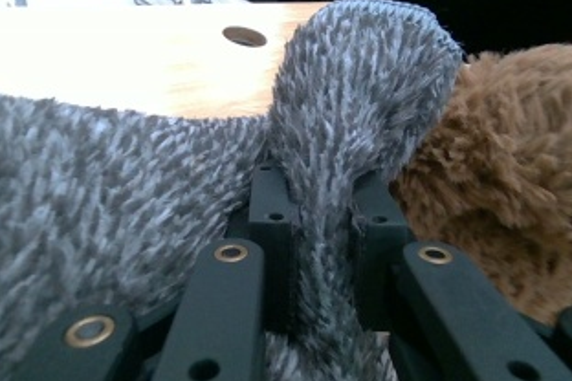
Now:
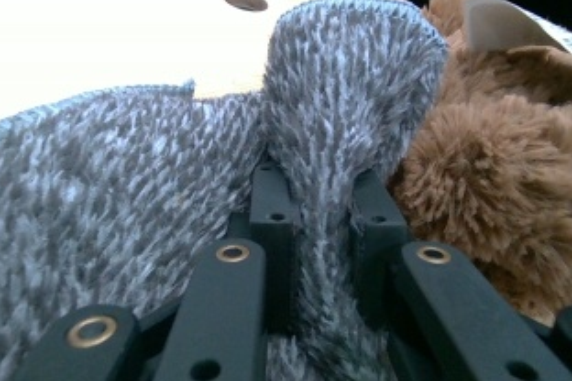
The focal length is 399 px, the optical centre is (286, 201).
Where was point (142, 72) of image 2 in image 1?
[134, 107]
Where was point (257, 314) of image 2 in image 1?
on the gripper
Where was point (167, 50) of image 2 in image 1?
[162, 85]
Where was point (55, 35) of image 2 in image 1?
[50, 68]
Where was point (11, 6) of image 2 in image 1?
[9, 38]
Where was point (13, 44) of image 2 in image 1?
[6, 77]
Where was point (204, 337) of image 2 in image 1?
on the gripper
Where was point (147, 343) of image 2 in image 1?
on the gripper
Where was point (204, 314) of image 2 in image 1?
on the gripper
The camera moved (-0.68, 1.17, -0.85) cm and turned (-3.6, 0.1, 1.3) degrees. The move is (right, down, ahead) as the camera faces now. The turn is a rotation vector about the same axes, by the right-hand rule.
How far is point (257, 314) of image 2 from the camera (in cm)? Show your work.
In image 1: it moves with the camera, so can't triangulate
Depth by eye ≈ 6.1 cm
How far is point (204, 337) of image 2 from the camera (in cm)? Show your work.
In image 1: it moves with the camera, so can't triangulate
Depth by eye ≈ 5.7 cm
